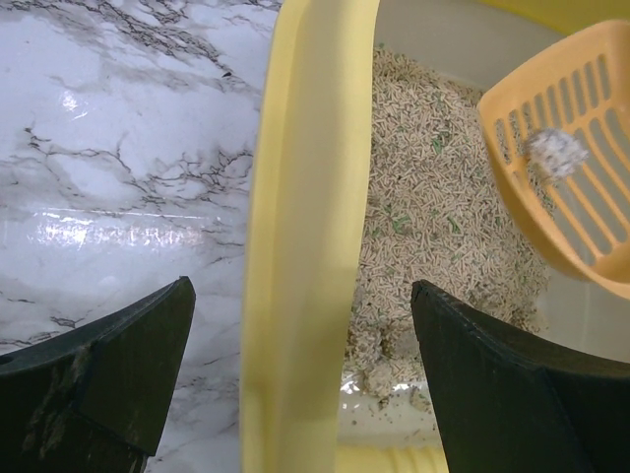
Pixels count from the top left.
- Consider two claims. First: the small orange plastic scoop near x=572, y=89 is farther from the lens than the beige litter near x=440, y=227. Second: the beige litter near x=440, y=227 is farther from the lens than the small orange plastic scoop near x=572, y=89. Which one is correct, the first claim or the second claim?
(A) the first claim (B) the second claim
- B
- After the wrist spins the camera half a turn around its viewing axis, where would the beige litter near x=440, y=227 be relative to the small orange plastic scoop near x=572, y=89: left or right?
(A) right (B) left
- A
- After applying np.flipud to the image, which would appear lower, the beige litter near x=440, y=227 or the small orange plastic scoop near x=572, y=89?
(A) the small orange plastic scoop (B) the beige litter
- A
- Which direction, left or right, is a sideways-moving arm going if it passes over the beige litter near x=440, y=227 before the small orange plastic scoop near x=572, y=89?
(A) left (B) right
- B
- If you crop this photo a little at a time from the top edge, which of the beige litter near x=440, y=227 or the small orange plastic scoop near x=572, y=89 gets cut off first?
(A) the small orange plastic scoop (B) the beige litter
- A
